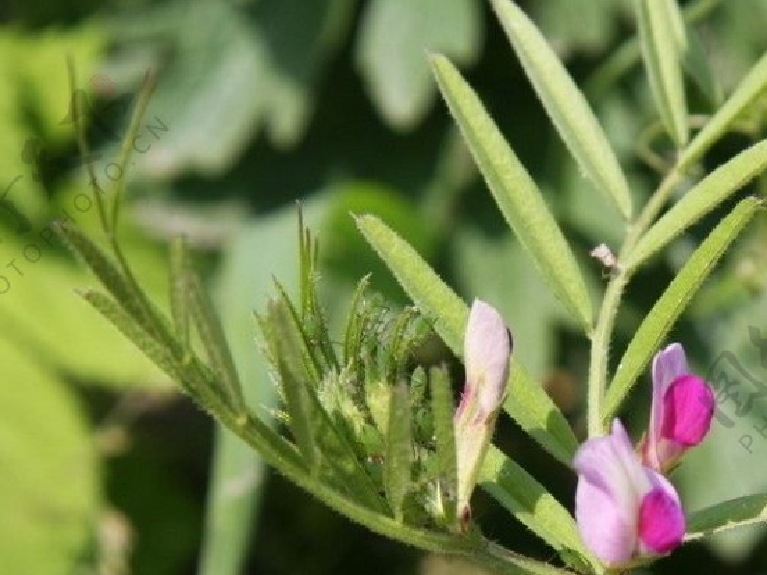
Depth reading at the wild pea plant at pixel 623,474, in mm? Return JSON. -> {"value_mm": 204}
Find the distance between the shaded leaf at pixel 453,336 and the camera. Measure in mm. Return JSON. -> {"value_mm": 224}
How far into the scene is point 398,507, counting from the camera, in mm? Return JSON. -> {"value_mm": 204}
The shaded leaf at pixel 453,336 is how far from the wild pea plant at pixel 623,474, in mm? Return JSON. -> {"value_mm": 27}
